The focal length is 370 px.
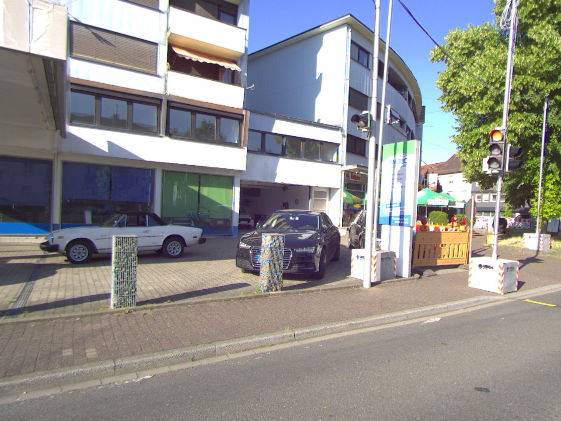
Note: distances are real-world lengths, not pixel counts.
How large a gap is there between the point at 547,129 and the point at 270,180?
553 inches

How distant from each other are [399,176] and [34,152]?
13366 mm

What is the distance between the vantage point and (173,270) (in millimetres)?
8440

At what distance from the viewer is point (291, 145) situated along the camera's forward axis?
24261 millimetres

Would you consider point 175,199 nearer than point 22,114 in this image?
No

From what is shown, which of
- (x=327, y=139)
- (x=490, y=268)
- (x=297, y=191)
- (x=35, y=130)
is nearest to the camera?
(x=490, y=268)

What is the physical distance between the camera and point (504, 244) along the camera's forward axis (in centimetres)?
1508

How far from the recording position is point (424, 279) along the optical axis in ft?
26.1

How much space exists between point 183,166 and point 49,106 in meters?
6.53

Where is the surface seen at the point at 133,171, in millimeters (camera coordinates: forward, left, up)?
(16227, 6189, 1580)

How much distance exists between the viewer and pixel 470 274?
7869 millimetres

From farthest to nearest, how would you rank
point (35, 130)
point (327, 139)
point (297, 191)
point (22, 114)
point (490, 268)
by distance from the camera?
point (297, 191) → point (327, 139) → point (35, 130) → point (22, 114) → point (490, 268)

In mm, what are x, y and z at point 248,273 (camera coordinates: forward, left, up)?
(8091, 669, -1294)

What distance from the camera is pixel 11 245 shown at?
485 inches

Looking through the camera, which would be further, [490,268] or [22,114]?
[22,114]

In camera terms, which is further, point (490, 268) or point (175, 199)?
point (175, 199)

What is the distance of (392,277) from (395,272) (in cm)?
77

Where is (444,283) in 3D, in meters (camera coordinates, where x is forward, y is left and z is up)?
(7.82, -3.52, -1.49)

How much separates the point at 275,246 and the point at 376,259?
2.58 meters

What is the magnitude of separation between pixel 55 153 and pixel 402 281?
13655 mm

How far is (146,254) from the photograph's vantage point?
10.8 m

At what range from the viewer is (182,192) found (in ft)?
56.6

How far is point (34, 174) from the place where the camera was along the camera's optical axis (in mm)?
14561
